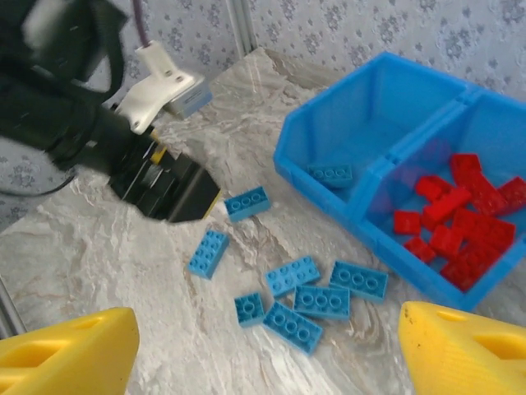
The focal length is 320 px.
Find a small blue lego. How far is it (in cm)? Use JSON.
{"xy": [298, 331], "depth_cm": 35.5}
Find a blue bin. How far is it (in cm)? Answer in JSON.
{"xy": [397, 117], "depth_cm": 53.3}
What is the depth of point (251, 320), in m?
0.373
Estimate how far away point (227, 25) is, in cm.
77.0
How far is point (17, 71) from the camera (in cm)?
20.8
